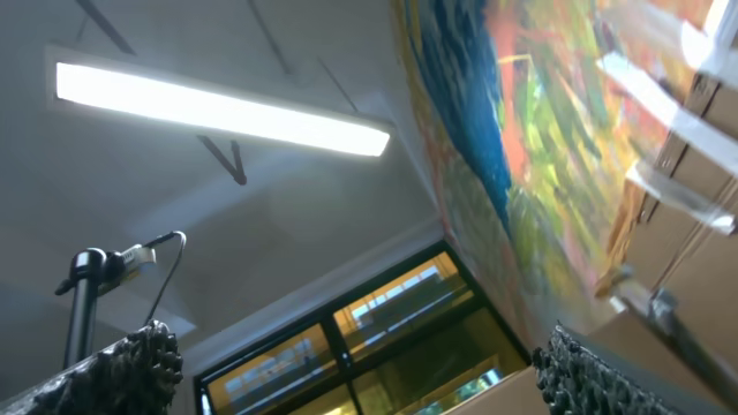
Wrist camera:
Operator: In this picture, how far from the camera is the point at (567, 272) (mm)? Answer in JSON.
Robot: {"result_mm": 1311}
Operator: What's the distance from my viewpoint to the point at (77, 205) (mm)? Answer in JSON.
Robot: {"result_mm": 2251}
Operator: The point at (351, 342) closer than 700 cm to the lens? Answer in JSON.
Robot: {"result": true}
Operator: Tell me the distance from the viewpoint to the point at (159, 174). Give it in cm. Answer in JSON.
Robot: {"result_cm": 233.2}
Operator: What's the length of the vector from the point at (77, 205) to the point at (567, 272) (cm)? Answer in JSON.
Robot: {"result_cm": 264.4}
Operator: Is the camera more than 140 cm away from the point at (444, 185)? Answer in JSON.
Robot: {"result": true}
